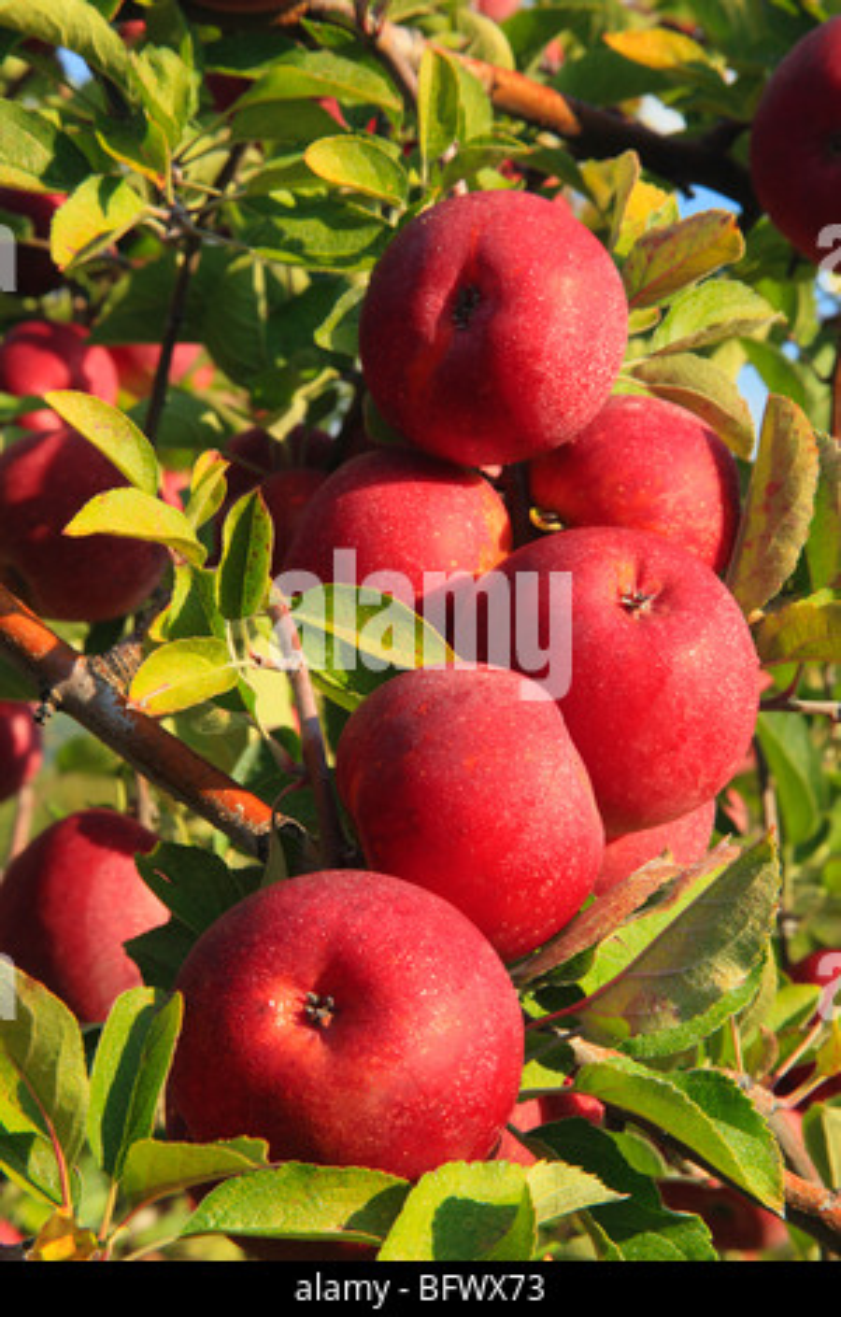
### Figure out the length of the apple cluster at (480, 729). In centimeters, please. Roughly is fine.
Roughly 23 centimeters at its longest.

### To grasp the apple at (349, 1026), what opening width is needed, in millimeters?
Approximately 75 millimeters.

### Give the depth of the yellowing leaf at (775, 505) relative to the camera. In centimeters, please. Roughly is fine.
That's 62 centimeters.

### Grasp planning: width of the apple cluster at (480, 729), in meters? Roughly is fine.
Around 0.12 meters, I'd say.

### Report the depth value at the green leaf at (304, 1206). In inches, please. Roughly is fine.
Maybe 20 inches.

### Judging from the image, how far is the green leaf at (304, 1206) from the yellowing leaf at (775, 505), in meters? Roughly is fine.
About 0.23 meters.

